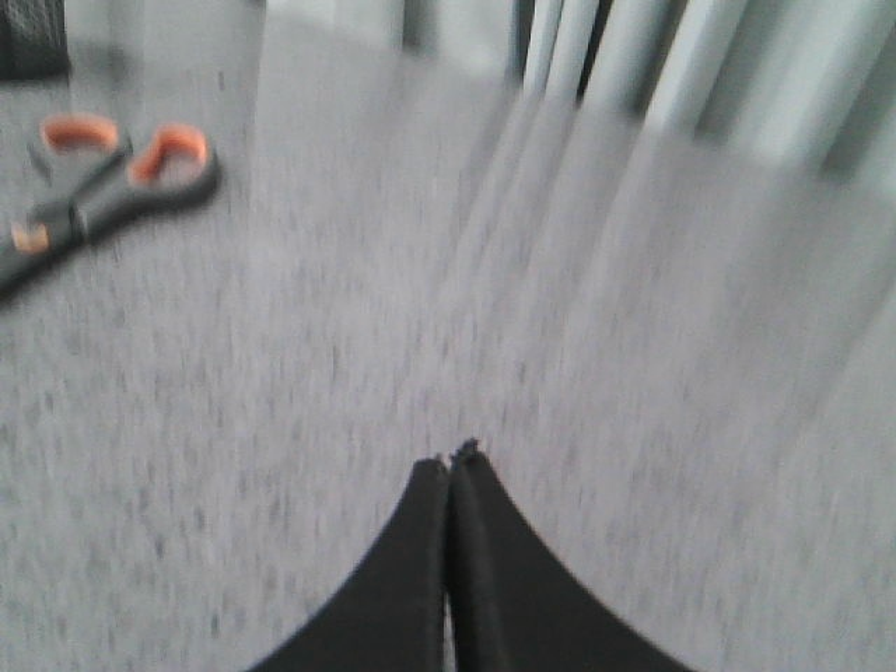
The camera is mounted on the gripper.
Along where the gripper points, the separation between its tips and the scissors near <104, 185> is 18.6 cm.
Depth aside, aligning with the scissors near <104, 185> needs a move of 14.0 cm to the left and 2.4 cm up.
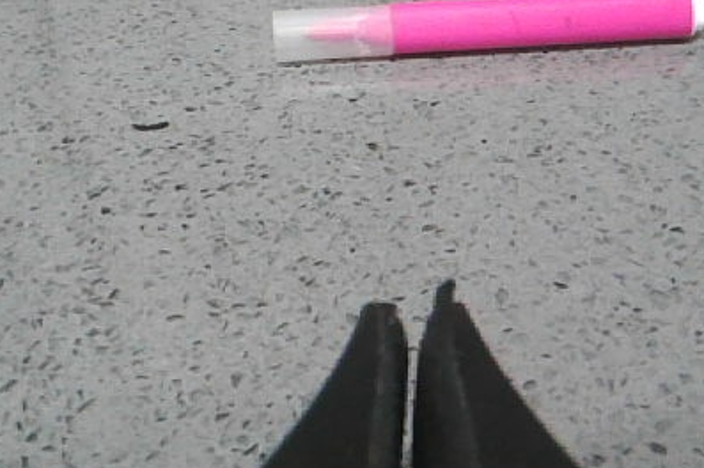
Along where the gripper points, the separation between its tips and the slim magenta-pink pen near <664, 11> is 16.0 cm.
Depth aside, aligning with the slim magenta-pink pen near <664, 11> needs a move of 7.8 cm to the right and 0.9 cm up.
